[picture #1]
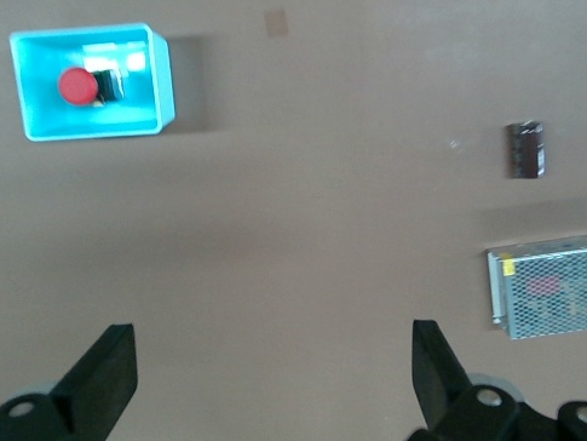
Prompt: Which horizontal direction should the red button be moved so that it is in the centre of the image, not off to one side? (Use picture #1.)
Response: right

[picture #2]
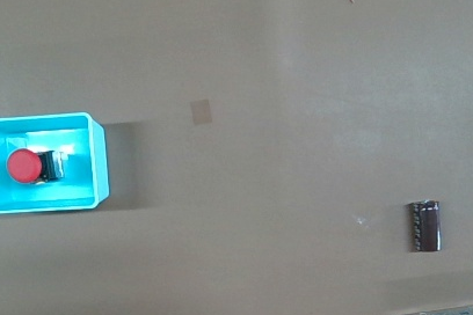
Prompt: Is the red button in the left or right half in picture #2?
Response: left

